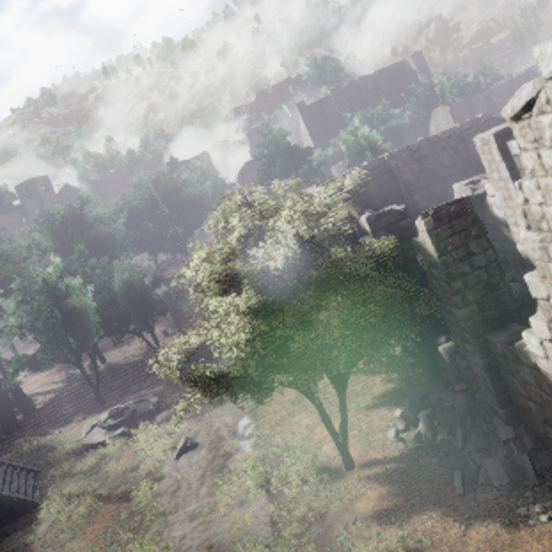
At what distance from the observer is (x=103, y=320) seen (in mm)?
35457

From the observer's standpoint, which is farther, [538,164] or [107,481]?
[107,481]

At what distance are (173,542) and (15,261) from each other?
33183mm

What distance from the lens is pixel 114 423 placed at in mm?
28025

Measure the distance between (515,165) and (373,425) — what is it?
376 inches

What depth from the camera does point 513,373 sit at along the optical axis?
1379 cm

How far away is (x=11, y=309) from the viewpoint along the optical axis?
3094 centimetres

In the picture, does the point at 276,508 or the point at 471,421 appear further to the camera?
the point at 276,508

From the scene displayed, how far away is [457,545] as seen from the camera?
1279cm

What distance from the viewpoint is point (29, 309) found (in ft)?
104

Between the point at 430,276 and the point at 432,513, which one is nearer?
the point at 432,513

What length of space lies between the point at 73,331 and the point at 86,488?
11.9m

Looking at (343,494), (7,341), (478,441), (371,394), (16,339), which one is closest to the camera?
(478,441)

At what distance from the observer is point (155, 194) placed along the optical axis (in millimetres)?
55570

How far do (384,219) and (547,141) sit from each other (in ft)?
32.4

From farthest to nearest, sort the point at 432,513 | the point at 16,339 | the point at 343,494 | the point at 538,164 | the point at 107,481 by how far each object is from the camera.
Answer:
the point at 16,339, the point at 107,481, the point at 343,494, the point at 432,513, the point at 538,164

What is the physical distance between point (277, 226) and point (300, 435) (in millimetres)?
8373

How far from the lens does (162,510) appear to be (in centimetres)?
1932

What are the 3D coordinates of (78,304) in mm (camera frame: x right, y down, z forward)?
(-11045, 1390, 31465)

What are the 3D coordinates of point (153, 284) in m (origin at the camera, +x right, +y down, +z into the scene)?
(-8.11, 0.35, 37.05)

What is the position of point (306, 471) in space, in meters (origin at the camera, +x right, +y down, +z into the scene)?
(0.81, 5.67, 18.11)

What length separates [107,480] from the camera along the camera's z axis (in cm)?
2353

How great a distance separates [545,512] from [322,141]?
68678mm
